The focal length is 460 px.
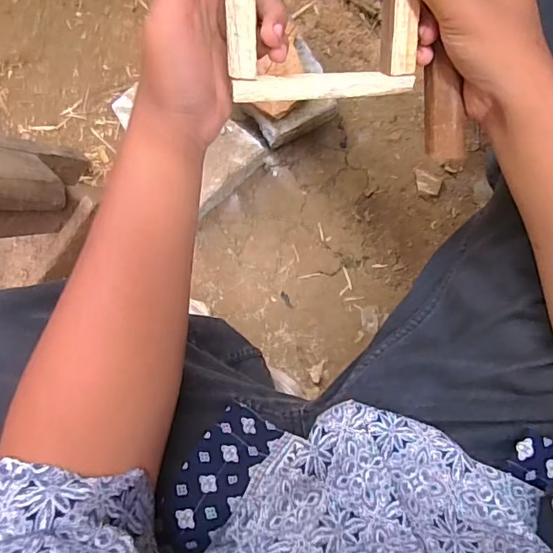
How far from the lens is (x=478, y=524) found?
0.305m

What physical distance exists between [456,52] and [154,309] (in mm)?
244

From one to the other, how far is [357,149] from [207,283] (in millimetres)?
314

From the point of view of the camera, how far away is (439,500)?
31.4cm

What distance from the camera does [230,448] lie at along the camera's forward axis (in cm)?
35.3

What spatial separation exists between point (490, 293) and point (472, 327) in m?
0.032

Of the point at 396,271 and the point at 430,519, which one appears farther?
the point at 396,271

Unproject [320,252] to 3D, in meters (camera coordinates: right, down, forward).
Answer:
(0.069, -0.043, 0.695)

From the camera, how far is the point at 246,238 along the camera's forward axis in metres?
0.714

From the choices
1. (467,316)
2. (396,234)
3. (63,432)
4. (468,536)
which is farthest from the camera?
(396,234)

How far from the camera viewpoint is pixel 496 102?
0.274 m

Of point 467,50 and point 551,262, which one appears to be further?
point 551,262

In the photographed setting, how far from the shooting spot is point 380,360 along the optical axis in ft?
1.301

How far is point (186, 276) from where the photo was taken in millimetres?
303

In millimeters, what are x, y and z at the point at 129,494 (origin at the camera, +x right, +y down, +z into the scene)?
(-78, 113, 268)

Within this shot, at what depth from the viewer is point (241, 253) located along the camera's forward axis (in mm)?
717

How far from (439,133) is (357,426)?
206 millimetres

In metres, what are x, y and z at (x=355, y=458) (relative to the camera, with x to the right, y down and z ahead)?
(0.051, 0.112, 0.312)

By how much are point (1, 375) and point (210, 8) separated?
0.876 feet

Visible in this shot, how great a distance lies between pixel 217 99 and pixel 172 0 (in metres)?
0.077

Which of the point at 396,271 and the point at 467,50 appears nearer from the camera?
the point at 467,50

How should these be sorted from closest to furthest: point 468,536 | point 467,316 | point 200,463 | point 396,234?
1. point 468,536
2. point 200,463
3. point 467,316
4. point 396,234

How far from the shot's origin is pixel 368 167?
670 millimetres
